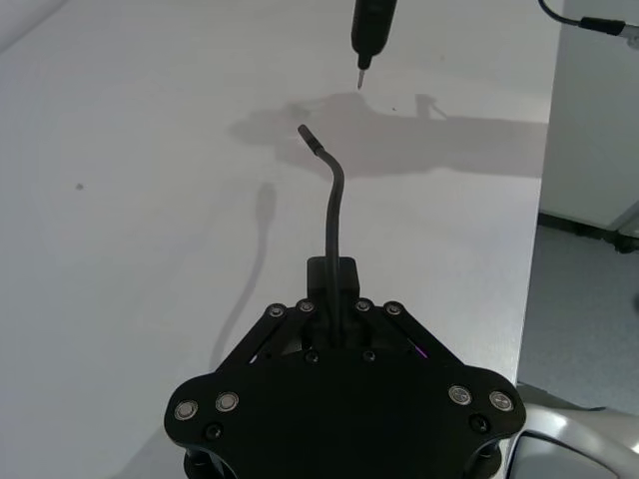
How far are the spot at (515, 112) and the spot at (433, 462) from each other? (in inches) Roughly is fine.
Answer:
14
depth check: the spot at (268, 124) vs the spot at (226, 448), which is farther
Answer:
spot at (268, 124)
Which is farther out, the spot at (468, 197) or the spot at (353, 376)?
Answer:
spot at (468, 197)
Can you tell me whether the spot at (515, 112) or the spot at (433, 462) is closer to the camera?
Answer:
spot at (433, 462)
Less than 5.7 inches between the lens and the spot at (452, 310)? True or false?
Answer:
False.
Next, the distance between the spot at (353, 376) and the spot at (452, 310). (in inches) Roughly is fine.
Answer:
7
